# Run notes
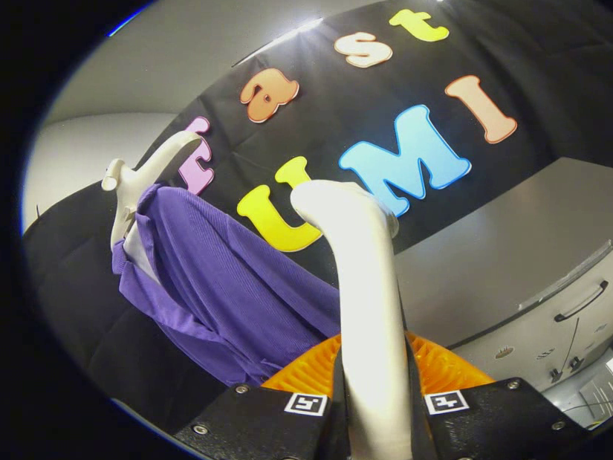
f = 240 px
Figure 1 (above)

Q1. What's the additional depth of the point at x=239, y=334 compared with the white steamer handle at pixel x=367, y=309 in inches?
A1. 8.3 inches

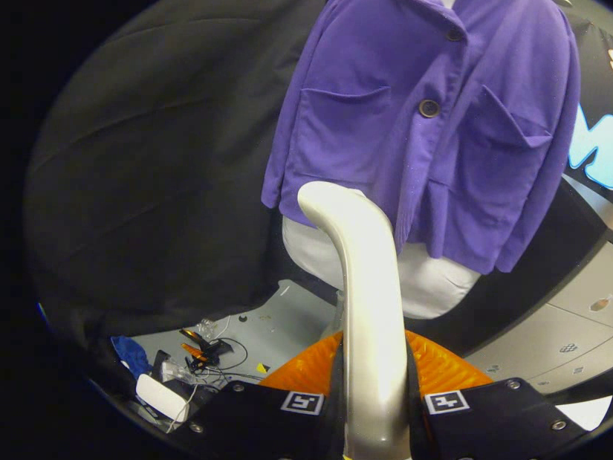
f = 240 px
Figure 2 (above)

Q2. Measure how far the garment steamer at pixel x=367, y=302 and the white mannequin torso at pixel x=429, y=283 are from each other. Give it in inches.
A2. 9.3 inches

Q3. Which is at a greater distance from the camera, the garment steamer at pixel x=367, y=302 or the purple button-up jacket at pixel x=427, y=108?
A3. the purple button-up jacket

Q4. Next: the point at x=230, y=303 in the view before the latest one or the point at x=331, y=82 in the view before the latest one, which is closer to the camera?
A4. the point at x=230, y=303 in the view before the latest one

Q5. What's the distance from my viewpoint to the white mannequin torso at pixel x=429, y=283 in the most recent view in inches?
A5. 11.7 inches

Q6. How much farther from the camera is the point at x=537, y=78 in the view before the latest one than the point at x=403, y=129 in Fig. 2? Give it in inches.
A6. 6.2 inches

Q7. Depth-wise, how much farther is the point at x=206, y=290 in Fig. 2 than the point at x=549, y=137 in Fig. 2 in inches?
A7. 28.9 inches

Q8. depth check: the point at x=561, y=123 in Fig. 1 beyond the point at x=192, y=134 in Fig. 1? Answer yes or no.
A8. yes

